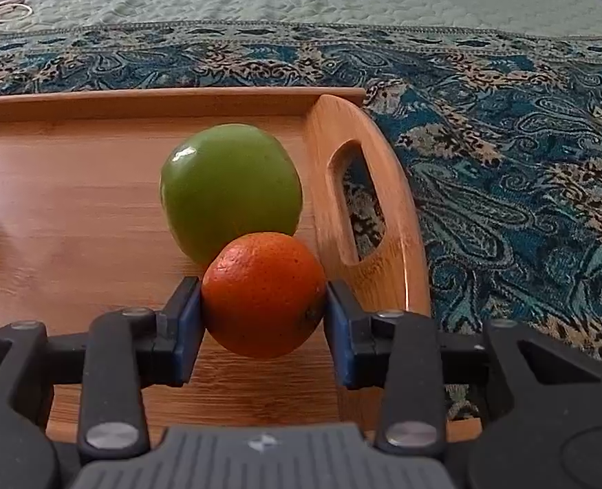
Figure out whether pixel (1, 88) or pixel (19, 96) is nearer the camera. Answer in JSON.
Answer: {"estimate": "pixel (19, 96)"}
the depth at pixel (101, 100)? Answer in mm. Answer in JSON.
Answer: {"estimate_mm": 317}
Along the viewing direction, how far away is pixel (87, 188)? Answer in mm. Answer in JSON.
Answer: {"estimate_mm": 260}
